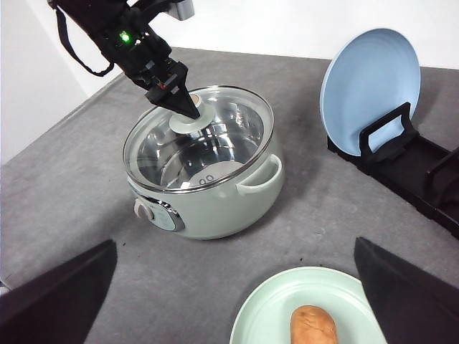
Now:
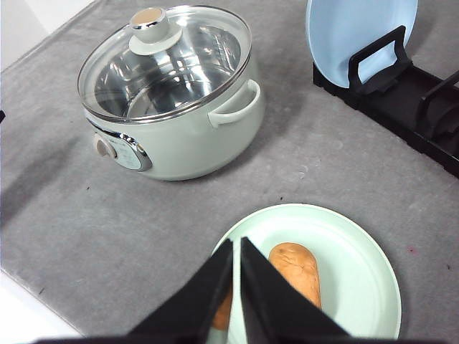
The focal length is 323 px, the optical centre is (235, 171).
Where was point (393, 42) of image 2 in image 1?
[399, 116]
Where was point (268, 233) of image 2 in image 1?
[290, 294]
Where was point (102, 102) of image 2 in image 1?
[141, 168]
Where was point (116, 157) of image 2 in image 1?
[153, 219]
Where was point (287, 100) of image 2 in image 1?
[304, 164]
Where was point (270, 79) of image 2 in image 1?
[288, 144]
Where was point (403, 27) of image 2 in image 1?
[408, 104]
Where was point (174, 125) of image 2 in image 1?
[207, 195]
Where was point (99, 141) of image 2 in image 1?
[140, 205]
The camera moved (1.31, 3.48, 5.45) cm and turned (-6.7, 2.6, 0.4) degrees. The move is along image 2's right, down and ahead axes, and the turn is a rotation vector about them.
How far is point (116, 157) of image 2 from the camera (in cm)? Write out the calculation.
Same point in image 1: (153, 219)
Lens distortion: small
Corrected for the turn = (153, 219) rotated by (6.7, -2.6, -0.4) degrees = (138, 182)
Disparity in y = 182 - 157 = 25 px
Pixels from centre = 182 - 171 = 11 px
Depth = (focal length * move down - pixels from centre * move ahead) / disparity = (323 * 3.48 - 11 * 5.45) / 25 = (1124.04 - 59.95) / 25 = 1064.09 / 25 = 42.6 cm
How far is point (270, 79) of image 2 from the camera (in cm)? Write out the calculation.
Same point in image 1: (288, 144)
Lens distortion: small
Corrected for the turn = (288, 144) rotated by (6.7, -2.6, -0.4) degrees = (273, 105)
Disparity in y = 105 - 79 = 26 px
Pixels from centre = 105 - 171 = -66 px
Depth = (focal length * move down - pixels from centre * move ahead) / disparity = (323 * 3.48 - (-66) * 5.45) / 26 = (1124.04 - (-359.7)) / 26 = 1483.74 / 26 = 57.1 cm
